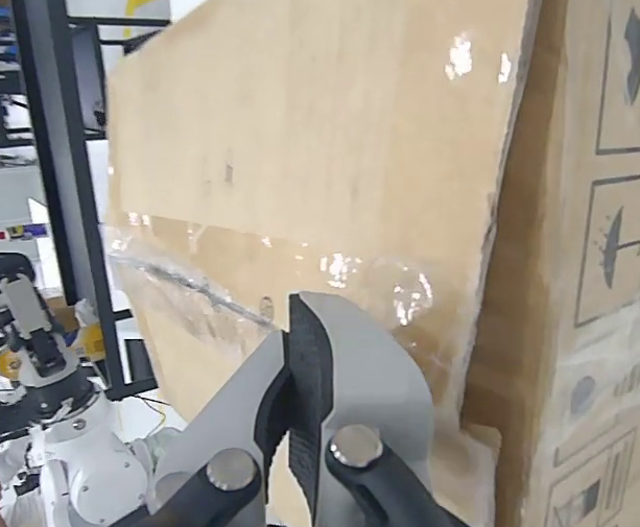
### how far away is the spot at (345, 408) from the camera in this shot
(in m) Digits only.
0.09

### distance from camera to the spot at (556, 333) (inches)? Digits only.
5

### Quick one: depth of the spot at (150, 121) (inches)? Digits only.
11

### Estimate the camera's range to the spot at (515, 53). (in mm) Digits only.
105

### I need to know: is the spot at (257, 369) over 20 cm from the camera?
No

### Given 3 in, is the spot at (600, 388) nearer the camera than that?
No

